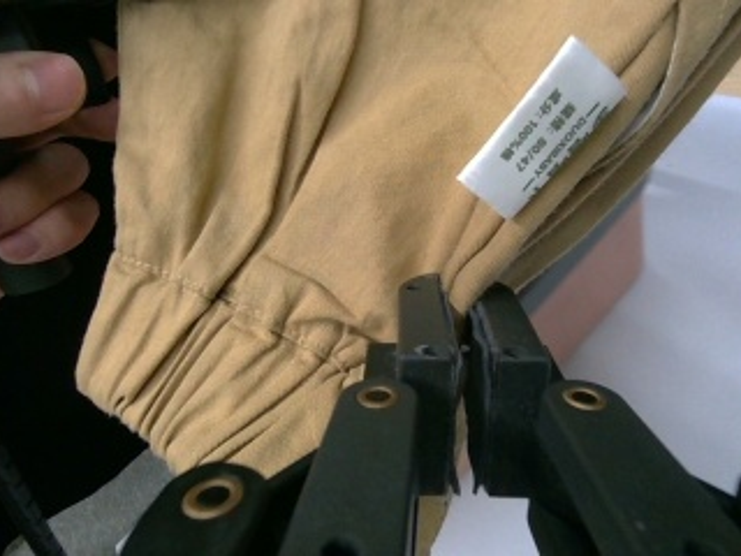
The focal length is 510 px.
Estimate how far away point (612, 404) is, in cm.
6.8
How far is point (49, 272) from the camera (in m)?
0.182
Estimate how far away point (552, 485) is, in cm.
6.9
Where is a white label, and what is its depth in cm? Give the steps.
Location: (540, 126)
Opposite edges: (487, 202), (600, 61)
Span in pixels = √((600 - 487)² + (202 - 61)²) = 181 px
Real span ≈ 2.9 cm
Distance = focal length · real span / span in pixels = 510 · 2.9 / 181 = 8.2 cm
